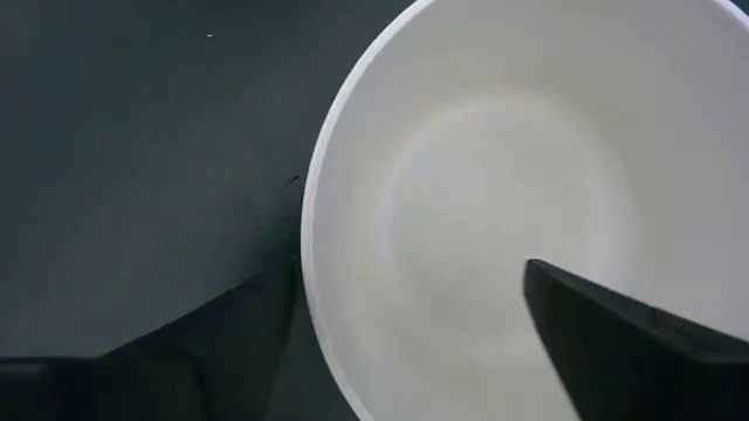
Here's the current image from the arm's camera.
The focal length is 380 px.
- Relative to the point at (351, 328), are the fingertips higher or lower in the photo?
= higher
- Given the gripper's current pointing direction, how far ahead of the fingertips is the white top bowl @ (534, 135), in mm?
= 86
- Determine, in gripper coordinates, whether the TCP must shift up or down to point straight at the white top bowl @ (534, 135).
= up
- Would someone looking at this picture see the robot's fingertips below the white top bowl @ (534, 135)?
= yes
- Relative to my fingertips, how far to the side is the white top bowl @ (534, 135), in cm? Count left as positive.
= -6.4
